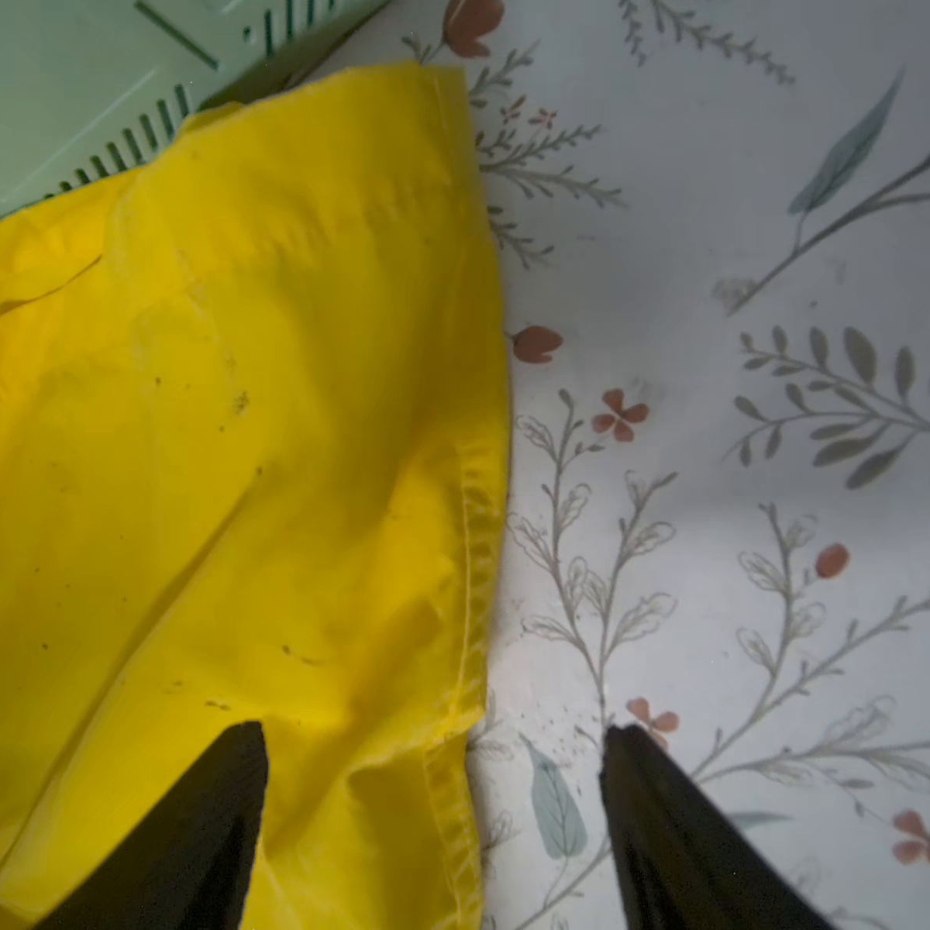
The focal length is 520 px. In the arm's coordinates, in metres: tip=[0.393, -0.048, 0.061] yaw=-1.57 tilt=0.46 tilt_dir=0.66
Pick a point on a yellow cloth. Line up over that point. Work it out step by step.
Yellow cloth: pixel (112, 476)
Going straight down, the gripper lands at: (486, 655)
Error right in the image ~ -0.133 m
Error up in the image ~ 0.035 m
Image right, in the arm's axes = (cos(yaw), sin(yaw)) = (cos(-1.57), sin(-1.57)) = (0.001, -1.000)
Image up, in the arm's axes = (-sin(yaw), cos(yaw)) = (1.000, 0.001)
Move = error right * image right + error up * image up = -0.133 * (0.001, -1.000) + 0.035 * (1.000, 0.001) = (0.035, 0.133) m
New position = tip + move = (0.393, -0.048) + (0.035, 0.133) = (0.428, 0.085) m
Distance to move = sqrt(0.035**2 + 0.133**2) = 0.138 m
Lined up already (within 0.02 m)? 0.138 >= 0.02, so no
